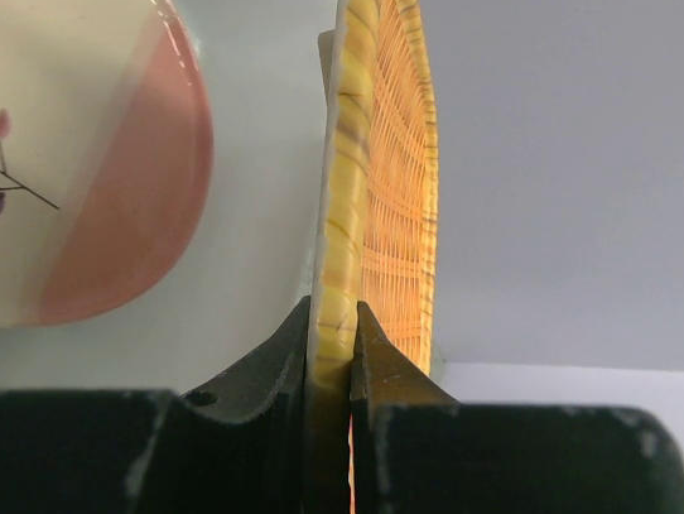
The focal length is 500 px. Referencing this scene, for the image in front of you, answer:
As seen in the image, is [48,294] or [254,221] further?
[254,221]

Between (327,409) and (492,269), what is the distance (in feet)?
2.253

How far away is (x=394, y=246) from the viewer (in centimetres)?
20.6

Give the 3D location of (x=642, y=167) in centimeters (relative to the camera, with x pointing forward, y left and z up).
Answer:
(49.0, -30.8, 9.2)

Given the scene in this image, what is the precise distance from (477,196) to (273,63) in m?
0.331

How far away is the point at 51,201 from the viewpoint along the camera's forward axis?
8.27 inches

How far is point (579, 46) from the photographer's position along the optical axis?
0.393 m

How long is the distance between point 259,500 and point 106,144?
21.8 cm

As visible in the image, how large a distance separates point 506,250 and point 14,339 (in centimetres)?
59.2

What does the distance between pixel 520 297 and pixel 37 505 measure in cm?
82.8

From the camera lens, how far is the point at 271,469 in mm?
70

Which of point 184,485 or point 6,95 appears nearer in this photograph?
point 184,485

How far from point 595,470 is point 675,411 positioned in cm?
107.2

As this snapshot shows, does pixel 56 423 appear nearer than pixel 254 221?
Yes

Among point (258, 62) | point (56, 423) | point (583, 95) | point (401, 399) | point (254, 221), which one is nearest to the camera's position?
point (56, 423)

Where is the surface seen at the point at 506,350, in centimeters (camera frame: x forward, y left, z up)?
(99.4, -33.5, -19.0)

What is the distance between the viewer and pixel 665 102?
418mm

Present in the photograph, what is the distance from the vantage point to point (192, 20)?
1.208ft

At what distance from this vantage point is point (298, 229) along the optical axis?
0.917ft

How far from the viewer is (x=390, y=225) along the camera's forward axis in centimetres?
19.9

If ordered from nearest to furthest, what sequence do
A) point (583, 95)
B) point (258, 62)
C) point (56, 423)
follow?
point (56, 423) → point (258, 62) → point (583, 95)

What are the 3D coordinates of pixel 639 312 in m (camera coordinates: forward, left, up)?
(0.750, -0.463, -0.087)

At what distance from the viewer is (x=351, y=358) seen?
0.333ft
